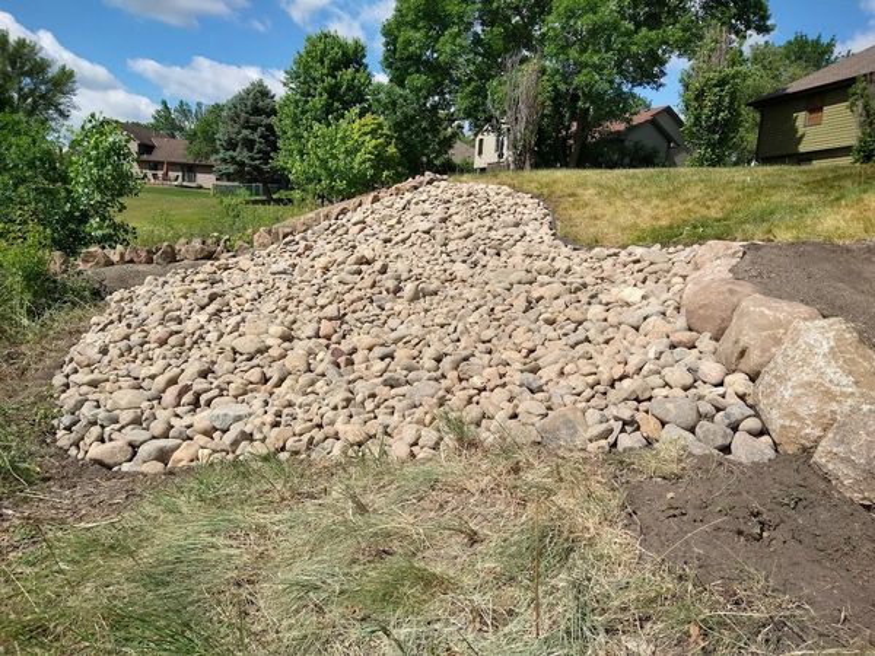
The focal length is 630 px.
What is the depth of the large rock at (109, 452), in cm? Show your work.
Edge pixels: (85, 458), (133, 451)
Physical span ≈ 27.6 cm
Span in pixels = sqrt((133 - 85)^2 + (458 - 451)^2) = 49 px
Distance from the camera = focal length * physical span / span in pixels = 630 * 27.6 / 49 = 354.9 cm
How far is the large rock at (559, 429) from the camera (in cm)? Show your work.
Edge pixels: (536, 426), (588, 426)
Physical span ≈ 25.8 cm
Span in pixels = 588 - 536 = 52 px
Distance from the camera = focal length * physical span / span in pixels = 630 * 25.8 / 52 = 312.6 cm
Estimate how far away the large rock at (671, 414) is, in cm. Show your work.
Edge pixels: (649, 404), (700, 418)
Physical span ≈ 25.7 cm
Span in pixels = sqrt((700 - 649)^2 + (418 - 404)^2) = 53 px
Distance from the camera = focal length * physical span / span in pixels = 630 * 25.7 / 53 = 305.5 cm
